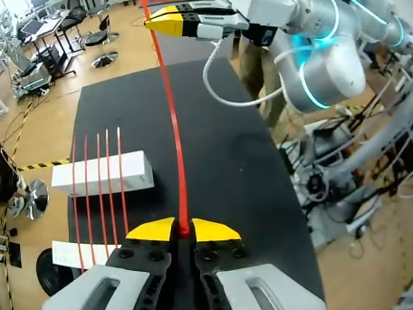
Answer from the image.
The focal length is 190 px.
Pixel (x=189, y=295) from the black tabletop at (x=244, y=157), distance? Straight line: 42.3 cm.
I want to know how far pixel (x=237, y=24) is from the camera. Pixel (x=237, y=24) sits about 19.6 cm away.
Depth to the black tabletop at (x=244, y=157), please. 57.8 cm, roughly.
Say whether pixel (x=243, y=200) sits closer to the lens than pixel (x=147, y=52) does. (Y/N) Y
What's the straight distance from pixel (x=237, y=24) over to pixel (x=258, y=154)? Estimated: 43.6 cm.
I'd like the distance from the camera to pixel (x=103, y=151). I'd say 56.4 cm.
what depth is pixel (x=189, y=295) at Roughly 39.3 cm.
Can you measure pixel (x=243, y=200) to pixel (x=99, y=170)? Around 38.6 cm.
